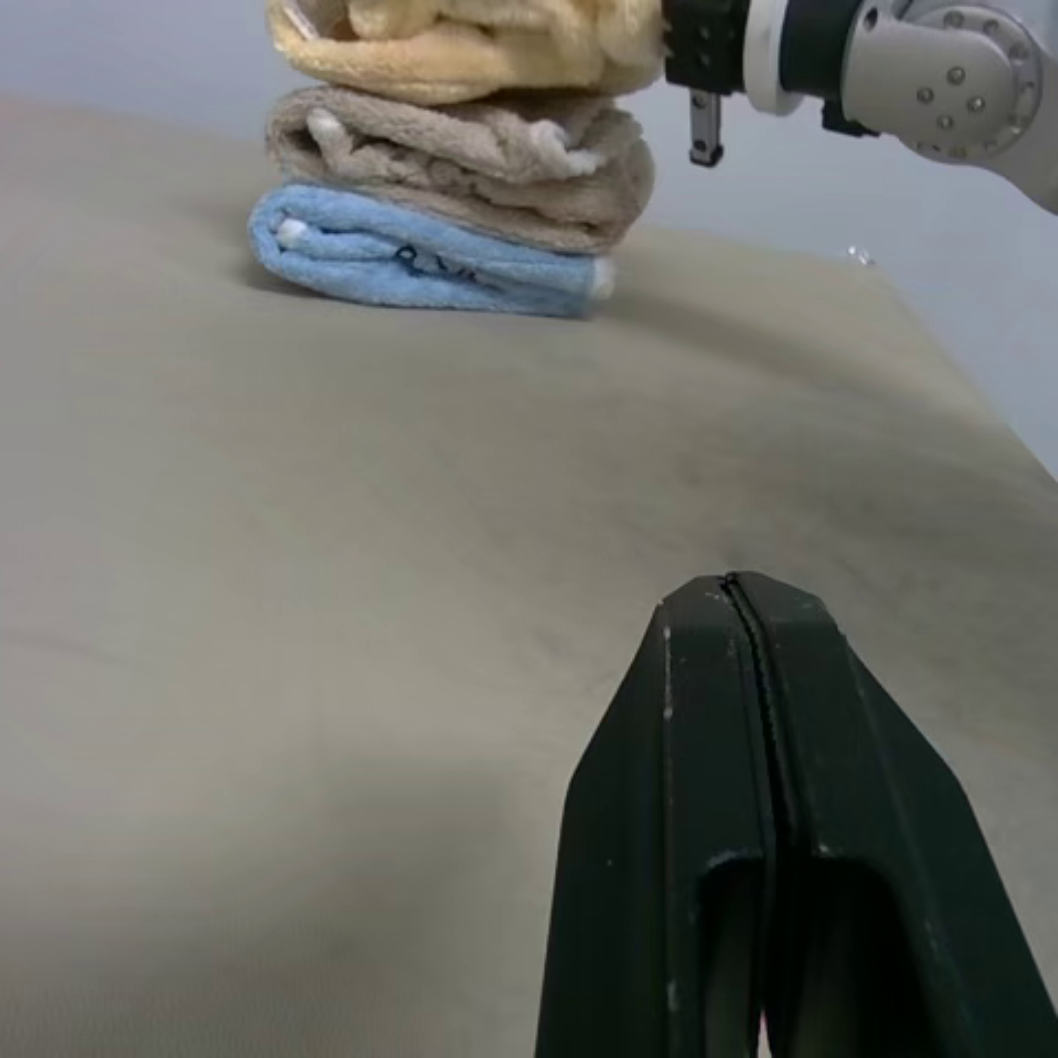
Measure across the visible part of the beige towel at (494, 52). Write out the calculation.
Real size ≈ 15.2 cm
Edges: (283, 52), (660, 52)
Apparent size = 660 - 283 = 377 px
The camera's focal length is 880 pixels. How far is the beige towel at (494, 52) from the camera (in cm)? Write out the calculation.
Distance = focal length · real size / apparent size = 880 · 15.2 / 377 = 35.5 cm
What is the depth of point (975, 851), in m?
0.062
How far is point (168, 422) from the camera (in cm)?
26.1
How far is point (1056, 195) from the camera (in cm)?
29.7
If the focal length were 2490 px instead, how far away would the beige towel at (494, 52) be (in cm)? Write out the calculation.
Distance = focal length · real size / apparent size = 2490 · 15.2 / 377 = 100.4 cm
